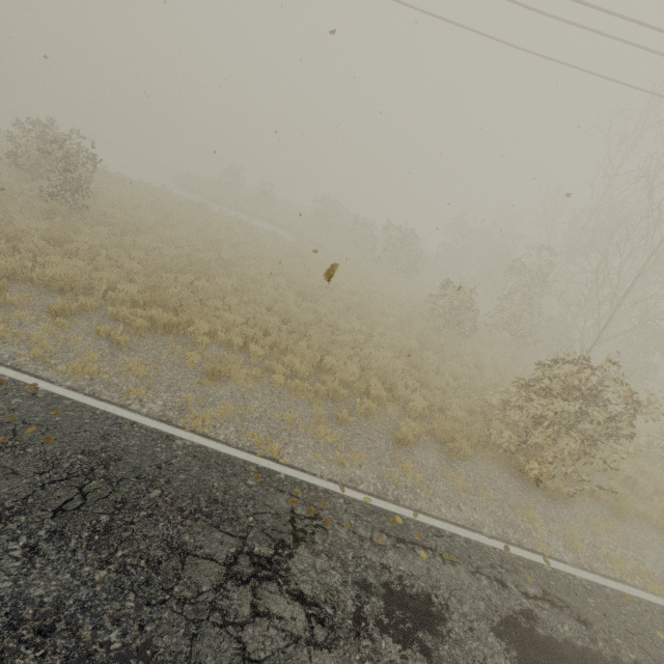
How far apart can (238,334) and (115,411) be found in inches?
166

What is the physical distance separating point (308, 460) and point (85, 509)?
3.47m

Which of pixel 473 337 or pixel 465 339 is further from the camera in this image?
pixel 473 337

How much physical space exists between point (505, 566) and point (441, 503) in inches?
53.5

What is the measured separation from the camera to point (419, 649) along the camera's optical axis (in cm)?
405

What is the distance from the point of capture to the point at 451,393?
10.5 metres

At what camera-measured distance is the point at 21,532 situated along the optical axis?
3.78m

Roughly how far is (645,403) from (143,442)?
380 inches

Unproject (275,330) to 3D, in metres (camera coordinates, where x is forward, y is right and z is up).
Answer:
(10.64, -1.81, 0.05)

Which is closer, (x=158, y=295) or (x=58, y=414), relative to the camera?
(x=58, y=414)

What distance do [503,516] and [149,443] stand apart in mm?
6962

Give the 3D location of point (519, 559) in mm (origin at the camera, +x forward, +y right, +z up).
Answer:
(5820, 3283, -3992)

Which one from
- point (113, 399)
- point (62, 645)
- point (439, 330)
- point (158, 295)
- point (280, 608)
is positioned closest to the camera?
point (62, 645)

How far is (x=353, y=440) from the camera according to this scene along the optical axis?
7.38m

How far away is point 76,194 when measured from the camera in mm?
13445

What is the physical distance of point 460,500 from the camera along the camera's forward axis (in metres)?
6.84

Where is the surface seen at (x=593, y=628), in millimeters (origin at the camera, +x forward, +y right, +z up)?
(5102, 4025, -4552)

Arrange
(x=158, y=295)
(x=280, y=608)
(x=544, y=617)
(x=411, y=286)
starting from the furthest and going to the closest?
(x=411, y=286), (x=158, y=295), (x=544, y=617), (x=280, y=608)

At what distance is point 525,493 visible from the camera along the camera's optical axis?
25.3ft

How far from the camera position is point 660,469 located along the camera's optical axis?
1012 cm

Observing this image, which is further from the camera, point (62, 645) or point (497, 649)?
point (497, 649)
